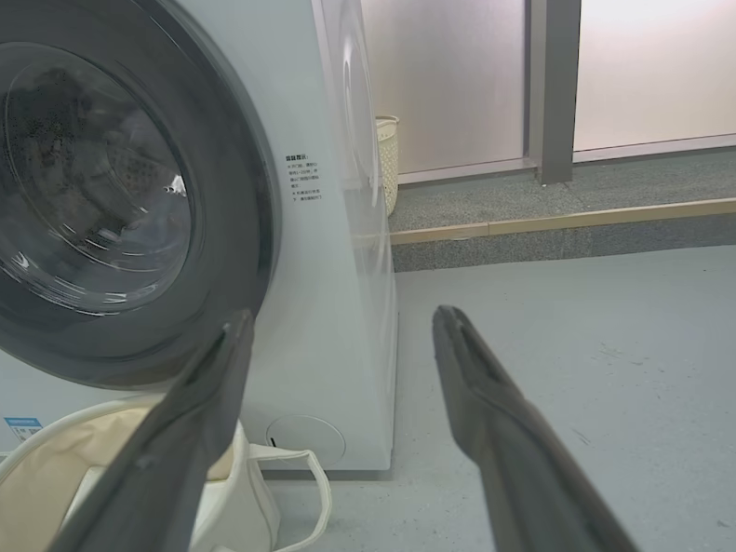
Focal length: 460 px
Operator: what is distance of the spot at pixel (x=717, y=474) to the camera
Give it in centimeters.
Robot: Looks like 62.2 centimeters.
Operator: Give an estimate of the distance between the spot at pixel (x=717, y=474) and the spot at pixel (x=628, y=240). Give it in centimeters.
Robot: Best guess: 64.0 centimeters.
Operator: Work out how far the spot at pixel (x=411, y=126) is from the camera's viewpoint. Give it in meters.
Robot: The spot at pixel (x=411, y=126) sits about 1.361 meters away.
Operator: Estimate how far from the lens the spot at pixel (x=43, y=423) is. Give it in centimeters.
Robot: The spot at pixel (x=43, y=423) sits about 68.0 centimeters away.
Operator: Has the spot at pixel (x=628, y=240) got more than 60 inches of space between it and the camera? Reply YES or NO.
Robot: NO.
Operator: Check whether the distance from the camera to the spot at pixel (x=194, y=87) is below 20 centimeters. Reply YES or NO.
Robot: NO.
